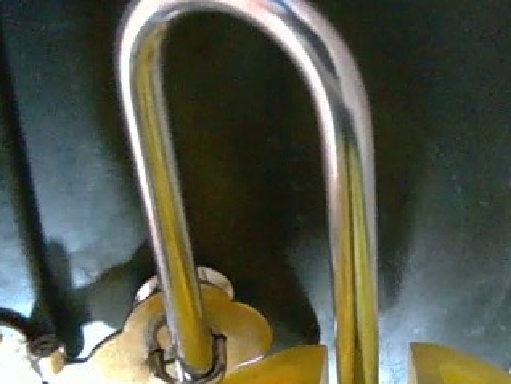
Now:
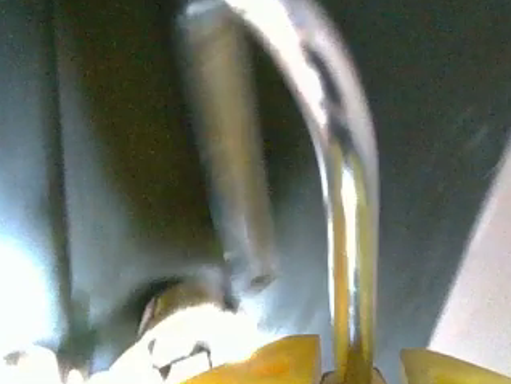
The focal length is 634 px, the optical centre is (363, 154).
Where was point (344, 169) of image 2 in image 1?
moved
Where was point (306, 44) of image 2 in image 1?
moved
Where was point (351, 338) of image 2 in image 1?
moved
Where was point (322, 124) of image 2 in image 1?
moved
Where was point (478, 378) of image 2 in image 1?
on the gripper
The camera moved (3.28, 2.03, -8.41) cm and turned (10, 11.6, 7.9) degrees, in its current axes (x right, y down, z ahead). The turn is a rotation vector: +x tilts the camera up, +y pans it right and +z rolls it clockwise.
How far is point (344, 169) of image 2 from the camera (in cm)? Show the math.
Match in image 1: it moved, so can't triangulate
Estimated depth: about 8.2 cm
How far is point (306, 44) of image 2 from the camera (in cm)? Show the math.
Match in image 1: it moved, so can't triangulate
Estimated depth: about 8.0 cm
